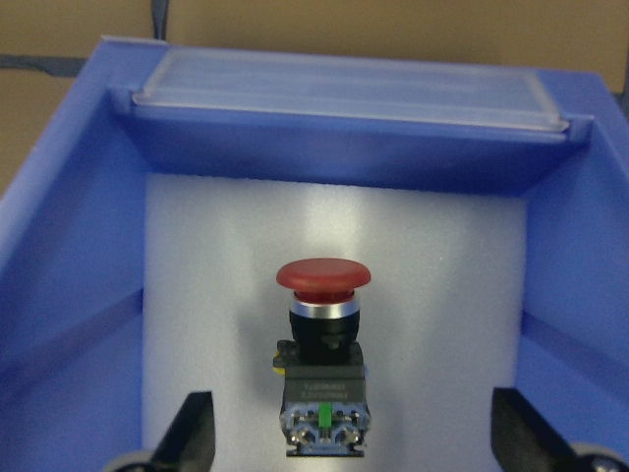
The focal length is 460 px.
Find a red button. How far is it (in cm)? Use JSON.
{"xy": [322, 278], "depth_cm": 18.5}
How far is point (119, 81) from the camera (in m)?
0.166
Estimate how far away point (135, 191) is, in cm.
19.3
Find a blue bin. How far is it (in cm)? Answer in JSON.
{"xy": [70, 295], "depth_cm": 14.8}
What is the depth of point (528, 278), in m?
0.209
